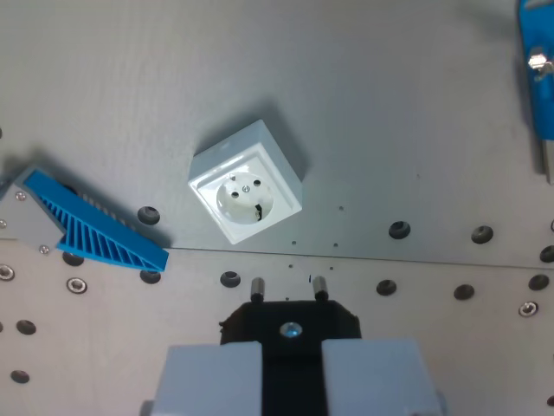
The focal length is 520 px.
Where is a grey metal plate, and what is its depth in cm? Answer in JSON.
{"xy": [393, 101], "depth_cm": 38.8}
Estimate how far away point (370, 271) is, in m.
0.464
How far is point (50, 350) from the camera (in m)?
0.507
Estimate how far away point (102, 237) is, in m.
0.413
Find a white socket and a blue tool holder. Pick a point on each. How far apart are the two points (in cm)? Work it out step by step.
White socket: at (243, 179), depth ~ 37.9 cm
Blue tool holder: at (97, 237), depth ~ 41.0 cm
Difference across the image ~ 12.4 cm
Depth difference = 41.0 - 37.9 = 3.1 cm
Total distance = sqrt(difference across the image**2 + depth difference**2) = sqrt(12.4**2 + 3.1**2) = 12.8 cm
